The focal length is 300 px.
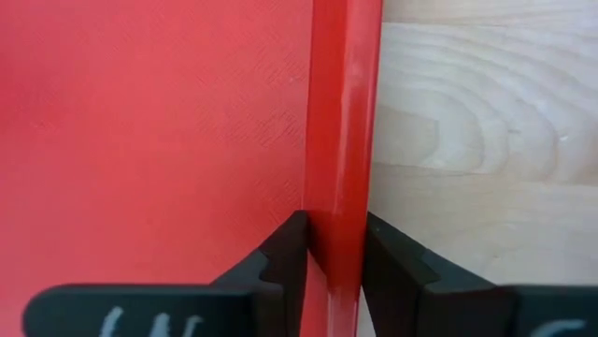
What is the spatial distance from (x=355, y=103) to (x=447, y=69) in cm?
3.7

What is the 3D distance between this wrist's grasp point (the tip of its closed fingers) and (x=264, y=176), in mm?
29

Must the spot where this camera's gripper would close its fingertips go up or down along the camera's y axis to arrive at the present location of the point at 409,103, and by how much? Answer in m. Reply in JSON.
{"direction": "up", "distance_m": 0.040}

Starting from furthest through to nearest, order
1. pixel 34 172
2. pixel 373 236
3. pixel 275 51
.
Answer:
pixel 34 172
pixel 275 51
pixel 373 236

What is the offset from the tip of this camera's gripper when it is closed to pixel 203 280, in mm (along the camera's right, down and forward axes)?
(-49, 26, 12)

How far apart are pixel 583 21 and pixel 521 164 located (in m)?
0.043

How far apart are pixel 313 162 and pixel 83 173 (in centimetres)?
9.7

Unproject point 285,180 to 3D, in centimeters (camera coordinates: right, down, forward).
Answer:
(-0.5, 0.4, 11.1)

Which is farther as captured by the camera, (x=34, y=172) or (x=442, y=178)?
(x=34, y=172)

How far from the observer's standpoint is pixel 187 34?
11.1 centimetres

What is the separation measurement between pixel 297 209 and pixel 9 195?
0.412ft

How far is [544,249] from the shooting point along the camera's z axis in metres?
0.097

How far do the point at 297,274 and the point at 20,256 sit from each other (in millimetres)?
137

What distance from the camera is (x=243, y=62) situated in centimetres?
10.9

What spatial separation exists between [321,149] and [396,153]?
0.088 ft

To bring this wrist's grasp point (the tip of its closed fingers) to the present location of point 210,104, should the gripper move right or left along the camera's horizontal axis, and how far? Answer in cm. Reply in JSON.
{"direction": "left", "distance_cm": 4.4}

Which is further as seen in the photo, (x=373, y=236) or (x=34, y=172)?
(x=34, y=172)

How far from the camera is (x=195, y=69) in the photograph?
0.367ft

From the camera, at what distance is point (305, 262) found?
3.39 inches

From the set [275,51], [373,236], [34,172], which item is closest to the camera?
[373,236]

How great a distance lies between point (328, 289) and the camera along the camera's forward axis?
9.0cm

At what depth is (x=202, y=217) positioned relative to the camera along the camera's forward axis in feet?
0.387

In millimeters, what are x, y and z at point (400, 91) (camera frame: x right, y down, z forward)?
(33, -26, 99)

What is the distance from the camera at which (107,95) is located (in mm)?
118

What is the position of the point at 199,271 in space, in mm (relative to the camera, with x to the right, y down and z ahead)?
(-40, 41, 121)

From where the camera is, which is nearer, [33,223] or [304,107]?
[304,107]

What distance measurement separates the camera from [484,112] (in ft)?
0.312
